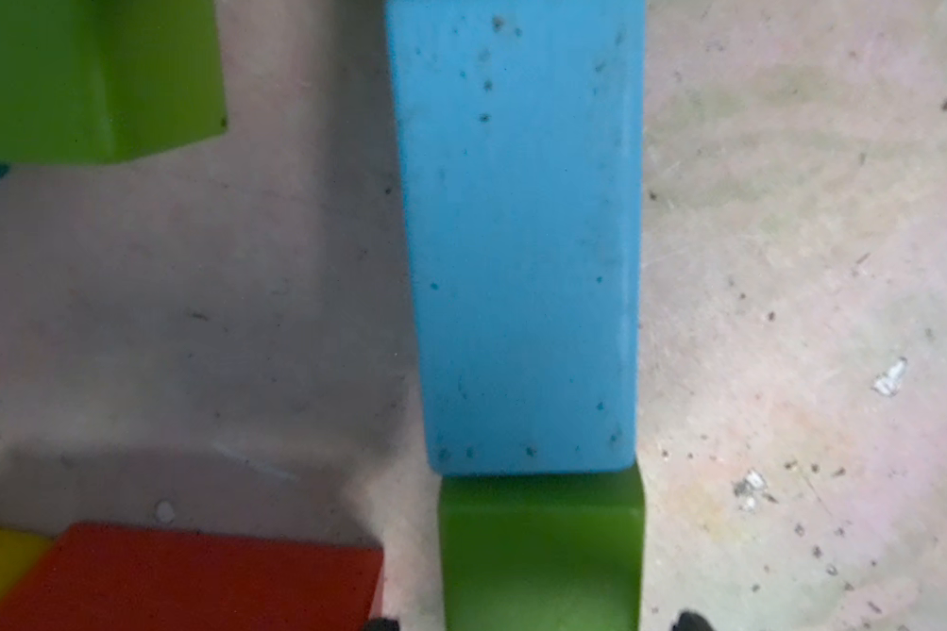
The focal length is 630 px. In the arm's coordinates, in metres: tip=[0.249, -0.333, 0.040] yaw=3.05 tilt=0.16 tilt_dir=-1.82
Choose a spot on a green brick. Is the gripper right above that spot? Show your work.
Green brick: pixel (540, 627)
Where the gripper would land: (537, 612)
Gap right in the picture: about 0.000 m
Gap up in the picture: about 0.002 m
Picture right, in the arm's axes = (cos(yaw), sin(yaw)) = (cos(3.05), sin(3.05)) = (-0.996, 0.091)
Picture up, in the arm's axes = (-sin(yaw), cos(yaw)) = (-0.091, -0.996)
Move = gap right * picture right + gap up * picture up = 0.000 * (-0.996, 0.091) + 0.002 * (-0.091, -0.996) = (0.000, -0.002) m
Target = tip + move = (0.249, -0.333) + (0.000, -0.002) = (0.249, -0.335) m
Length of the move = sqrt(0.000^2 + (-0.002)^2) = 0.002 m
Lined up (within 0.02 m)? 0.002 < 0.02, so yes
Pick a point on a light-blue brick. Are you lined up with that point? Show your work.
Light-blue brick: pixel (521, 226)
Where the gripper would land: (537, 612)
Gap right in the picture: about -0.002 m
Gap up in the picture: about 0.057 m
Picture right, in the arm's axes = (cos(yaw), sin(yaw)) = (cos(3.05), sin(3.05)) = (-0.996, 0.091)
Picture up, in the arm's axes = (-sin(yaw), cos(yaw)) = (-0.091, -0.996)
Move = gap right * picture right + gap up * picture up = -0.002 * (-0.996, 0.091) + 0.057 * (-0.091, -0.996) = (-0.003, -0.057) m
Target = tip + move = (0.249, -0.333) + (-0.003, -0.057) = (0.246, -0.390) m
Length of the move = sqrt((-0.003)^2 + (-0.057)^2) = 0.057 m
Lined up (within 0.02 m)? 0.057 >= 0.02, so no
